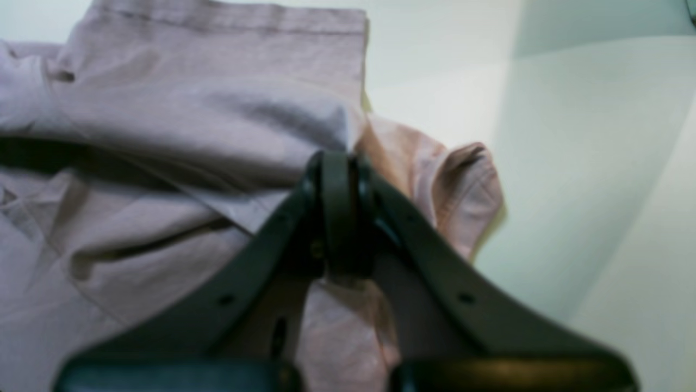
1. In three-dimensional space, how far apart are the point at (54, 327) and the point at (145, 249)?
6.1 centimeters
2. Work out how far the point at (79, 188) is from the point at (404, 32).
20.3 centimeters
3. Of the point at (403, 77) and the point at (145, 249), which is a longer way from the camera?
The point at (403, 77)
